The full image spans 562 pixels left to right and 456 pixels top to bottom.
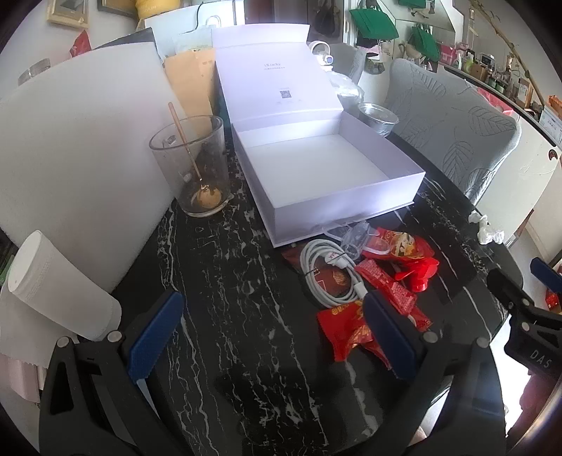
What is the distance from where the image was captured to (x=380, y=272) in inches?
7.66

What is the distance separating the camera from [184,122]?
0.778 ft

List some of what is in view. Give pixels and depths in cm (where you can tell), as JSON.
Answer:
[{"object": "red packet", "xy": [346, 330], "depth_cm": 15.5}, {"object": "wooden stick", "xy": [183, 140]}, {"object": "brown packet", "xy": [334, 281], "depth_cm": 20.1}]

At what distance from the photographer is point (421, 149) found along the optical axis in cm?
46.4

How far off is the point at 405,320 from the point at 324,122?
1.294 feet

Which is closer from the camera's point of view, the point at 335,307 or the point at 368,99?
the point at 335,307

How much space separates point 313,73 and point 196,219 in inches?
14.89

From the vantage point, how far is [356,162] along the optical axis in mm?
341

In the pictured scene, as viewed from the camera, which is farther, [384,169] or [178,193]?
[384,169]

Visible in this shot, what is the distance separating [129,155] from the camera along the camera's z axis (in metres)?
0.210

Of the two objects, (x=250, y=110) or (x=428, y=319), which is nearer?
(x=428, y=319)

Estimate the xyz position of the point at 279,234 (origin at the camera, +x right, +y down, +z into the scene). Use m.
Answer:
(0.006, 0.009, 0.224)

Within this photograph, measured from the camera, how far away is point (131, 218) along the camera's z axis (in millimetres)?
222

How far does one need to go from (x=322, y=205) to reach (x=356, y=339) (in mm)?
131

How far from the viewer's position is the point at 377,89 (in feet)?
5.960

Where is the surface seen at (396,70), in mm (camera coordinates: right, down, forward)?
(374, -471, 447)

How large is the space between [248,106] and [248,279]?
29.3 centimetres

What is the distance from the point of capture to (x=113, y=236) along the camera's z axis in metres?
0.196
